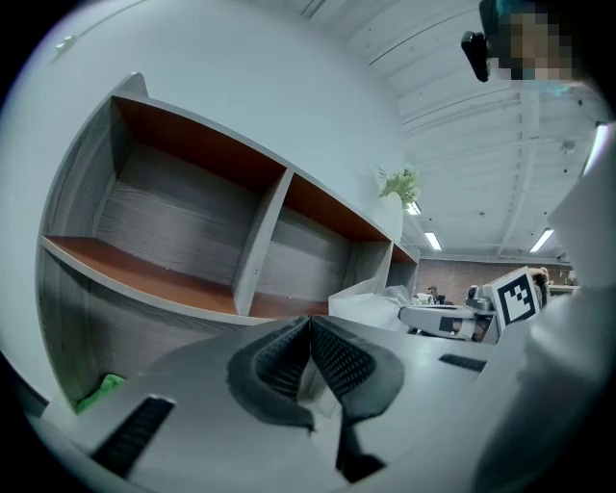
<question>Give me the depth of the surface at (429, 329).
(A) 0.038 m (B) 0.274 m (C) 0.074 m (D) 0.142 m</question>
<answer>(D) 0.142 m</answer>
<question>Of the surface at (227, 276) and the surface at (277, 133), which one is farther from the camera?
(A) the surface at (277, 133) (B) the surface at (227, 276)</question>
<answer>(A) the surface at (277, 133)</answer>
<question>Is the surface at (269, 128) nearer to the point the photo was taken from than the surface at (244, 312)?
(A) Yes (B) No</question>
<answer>(B) No</answer>
